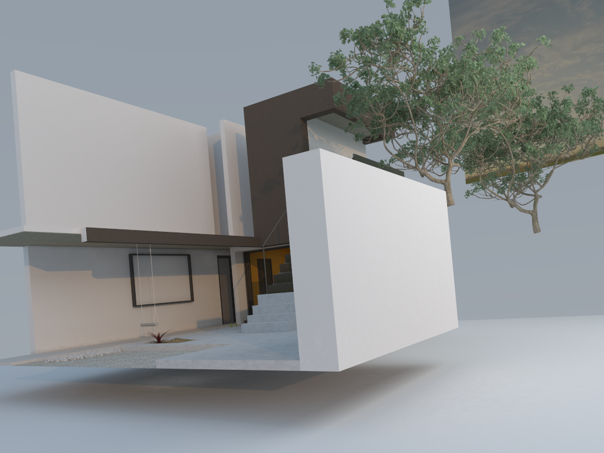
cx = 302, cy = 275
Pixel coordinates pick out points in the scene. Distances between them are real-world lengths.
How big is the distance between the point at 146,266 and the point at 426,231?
7644 mm

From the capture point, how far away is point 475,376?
7801 mm

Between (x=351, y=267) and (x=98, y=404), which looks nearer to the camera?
(x=351, y=267)

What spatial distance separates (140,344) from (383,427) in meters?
5.73

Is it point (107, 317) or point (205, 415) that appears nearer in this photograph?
point (205, 415)

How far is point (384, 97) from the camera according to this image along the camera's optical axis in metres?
10.2

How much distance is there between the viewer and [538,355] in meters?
9.21

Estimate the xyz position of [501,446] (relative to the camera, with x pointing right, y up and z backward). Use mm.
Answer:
(1757, -1505, -4596)

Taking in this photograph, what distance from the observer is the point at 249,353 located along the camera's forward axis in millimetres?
6832

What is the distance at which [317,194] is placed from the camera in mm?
5528

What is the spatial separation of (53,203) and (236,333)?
15.9 feet

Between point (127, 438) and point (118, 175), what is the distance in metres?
8.22

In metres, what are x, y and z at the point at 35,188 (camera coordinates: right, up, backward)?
(-5.52, 1.81, -10.79)

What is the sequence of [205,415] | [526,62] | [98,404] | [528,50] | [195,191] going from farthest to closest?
[528,50], [195,191], [526,62], [98,404], [205,415]

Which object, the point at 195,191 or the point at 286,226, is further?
the point at 195,191

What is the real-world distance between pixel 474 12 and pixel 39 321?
21269 mm

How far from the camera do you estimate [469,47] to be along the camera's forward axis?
947 cm

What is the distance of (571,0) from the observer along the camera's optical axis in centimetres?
1963

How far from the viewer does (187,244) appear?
38.0 feet

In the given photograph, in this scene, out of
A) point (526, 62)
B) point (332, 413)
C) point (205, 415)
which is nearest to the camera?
point (332, 413)

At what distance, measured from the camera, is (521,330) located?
43.2ft

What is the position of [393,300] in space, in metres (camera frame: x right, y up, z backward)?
(1.18, -0.32, -6.75)

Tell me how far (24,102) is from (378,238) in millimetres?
8489
